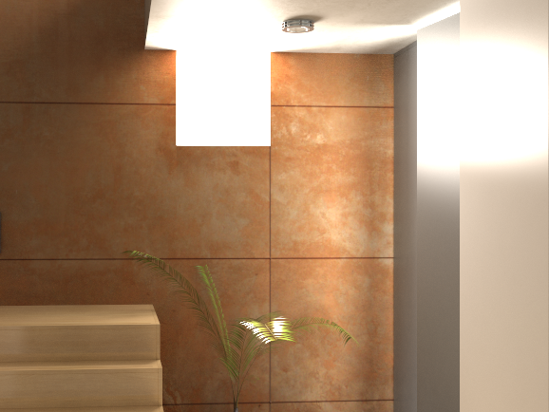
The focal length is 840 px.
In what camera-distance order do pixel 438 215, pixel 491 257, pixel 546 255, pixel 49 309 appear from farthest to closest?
pixel 49 309 → pixel 438 215 → pixel 491 257 → pixel 546 255

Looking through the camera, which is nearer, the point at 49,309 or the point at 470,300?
the point at 470,300

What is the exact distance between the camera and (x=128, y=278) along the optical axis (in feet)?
17.1

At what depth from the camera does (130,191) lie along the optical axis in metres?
5.22

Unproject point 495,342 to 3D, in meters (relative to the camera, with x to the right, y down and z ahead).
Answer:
(0.90, 0.56, 3.54)

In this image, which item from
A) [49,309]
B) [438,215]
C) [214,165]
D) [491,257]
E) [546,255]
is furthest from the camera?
[214,165]

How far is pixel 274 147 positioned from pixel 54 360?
6.62 ft

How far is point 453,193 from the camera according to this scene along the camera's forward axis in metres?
4.36

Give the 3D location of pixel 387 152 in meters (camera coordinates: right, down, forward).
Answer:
(0.72, -0.35, 5.52)

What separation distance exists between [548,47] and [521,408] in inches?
53.4

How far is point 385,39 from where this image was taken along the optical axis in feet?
16.7

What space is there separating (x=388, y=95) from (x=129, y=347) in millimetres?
2430

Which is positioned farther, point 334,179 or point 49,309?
point 334,179

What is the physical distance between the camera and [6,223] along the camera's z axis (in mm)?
5076

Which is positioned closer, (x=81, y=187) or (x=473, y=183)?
(x=473, y=183)

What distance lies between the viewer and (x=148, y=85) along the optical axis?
525cm

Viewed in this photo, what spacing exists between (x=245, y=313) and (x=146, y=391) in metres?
1.43

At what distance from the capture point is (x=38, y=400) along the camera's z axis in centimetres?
389

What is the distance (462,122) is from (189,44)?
193 cm

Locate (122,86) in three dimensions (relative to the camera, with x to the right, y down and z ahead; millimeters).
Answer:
(-953, -746, 5217)

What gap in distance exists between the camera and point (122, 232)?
520 cm

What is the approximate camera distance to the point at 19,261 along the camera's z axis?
5.09m

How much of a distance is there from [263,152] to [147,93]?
2.69ft
